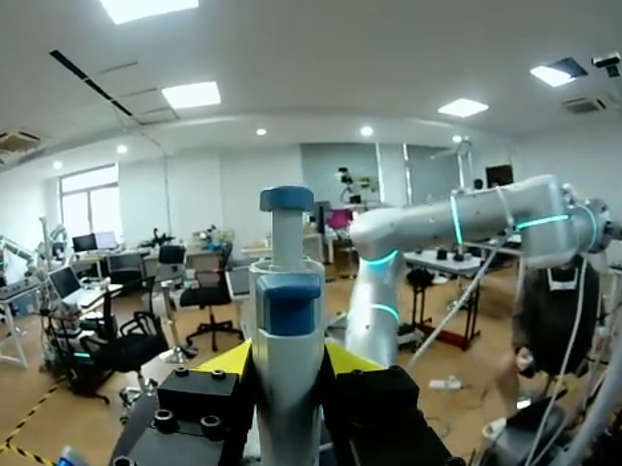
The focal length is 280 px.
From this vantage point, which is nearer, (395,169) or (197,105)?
(197,105)

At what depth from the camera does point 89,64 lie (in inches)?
56.29

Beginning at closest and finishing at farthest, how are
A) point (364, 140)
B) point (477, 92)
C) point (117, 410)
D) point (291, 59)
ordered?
point (117, 410), point (291, 59), point (477, 92), point (364, 140)

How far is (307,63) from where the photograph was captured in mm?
2393

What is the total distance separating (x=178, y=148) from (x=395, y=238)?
481.7cm

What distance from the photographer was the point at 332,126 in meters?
4.394

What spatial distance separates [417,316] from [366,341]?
274.4 centimetres

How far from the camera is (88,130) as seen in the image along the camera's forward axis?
9.087ft

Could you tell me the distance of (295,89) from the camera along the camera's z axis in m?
3.028

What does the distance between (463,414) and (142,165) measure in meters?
5.850

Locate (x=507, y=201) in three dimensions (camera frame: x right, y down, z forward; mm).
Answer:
(389, -64, 458)

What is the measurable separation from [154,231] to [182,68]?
2876 mm

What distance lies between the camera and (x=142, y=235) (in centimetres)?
467.7

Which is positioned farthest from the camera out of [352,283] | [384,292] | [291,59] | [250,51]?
[352,283]

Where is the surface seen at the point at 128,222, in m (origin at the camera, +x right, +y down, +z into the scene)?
(-3.489, -0.224, 4.607)

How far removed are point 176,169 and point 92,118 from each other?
2.301 metres

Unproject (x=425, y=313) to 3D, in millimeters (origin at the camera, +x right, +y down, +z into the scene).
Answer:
(1325, 909, 2946)

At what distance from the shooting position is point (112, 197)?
15.086 ft

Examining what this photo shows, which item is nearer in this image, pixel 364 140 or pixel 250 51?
pixel 250 51

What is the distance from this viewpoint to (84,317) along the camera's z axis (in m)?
2.187

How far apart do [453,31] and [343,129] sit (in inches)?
117.94

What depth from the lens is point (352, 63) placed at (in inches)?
95.74

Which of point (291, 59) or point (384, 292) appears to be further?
point (291, 59)
